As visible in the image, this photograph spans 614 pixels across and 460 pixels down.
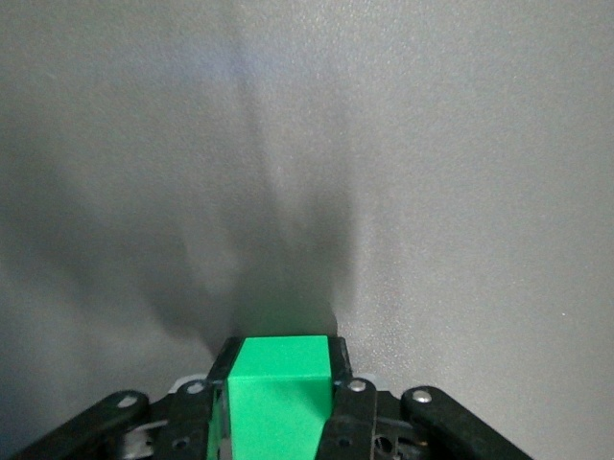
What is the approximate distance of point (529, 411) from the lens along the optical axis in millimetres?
182

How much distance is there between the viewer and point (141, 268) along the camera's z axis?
0.490 ft

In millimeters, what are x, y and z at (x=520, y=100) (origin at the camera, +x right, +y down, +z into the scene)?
(82, -52, 144)

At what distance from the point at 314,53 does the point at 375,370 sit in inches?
5.34

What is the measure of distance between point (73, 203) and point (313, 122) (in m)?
0.097

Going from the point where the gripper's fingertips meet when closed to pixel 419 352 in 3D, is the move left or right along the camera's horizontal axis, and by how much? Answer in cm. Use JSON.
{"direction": "right", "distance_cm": 6.0}

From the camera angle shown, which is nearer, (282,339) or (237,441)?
(237,441)

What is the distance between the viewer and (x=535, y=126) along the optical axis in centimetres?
14.7

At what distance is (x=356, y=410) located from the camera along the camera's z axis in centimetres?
10.1

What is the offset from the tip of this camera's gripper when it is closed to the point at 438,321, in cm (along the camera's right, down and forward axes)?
(6.8, -2.3, 0.1)

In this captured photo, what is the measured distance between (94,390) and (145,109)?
12.2cm

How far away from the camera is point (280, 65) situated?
0.441 feet

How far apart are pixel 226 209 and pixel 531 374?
161 mm

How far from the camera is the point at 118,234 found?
0.477 feet

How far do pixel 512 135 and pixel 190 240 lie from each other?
0.135 m

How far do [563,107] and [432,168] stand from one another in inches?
2.24

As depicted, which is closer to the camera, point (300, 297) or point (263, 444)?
point (263, 444)

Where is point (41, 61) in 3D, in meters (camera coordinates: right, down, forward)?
(-0.093, -0.060, 0.128)

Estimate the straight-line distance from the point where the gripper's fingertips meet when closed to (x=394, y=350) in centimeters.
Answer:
5.0

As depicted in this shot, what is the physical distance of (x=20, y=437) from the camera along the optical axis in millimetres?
165

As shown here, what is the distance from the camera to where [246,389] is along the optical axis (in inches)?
4.70

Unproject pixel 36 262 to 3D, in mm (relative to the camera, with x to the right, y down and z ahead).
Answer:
(-108, 11, 146)

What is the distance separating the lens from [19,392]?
0.523ft

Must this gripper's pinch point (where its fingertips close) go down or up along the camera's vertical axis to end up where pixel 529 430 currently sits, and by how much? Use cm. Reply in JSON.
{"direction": "down", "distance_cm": 3.7}
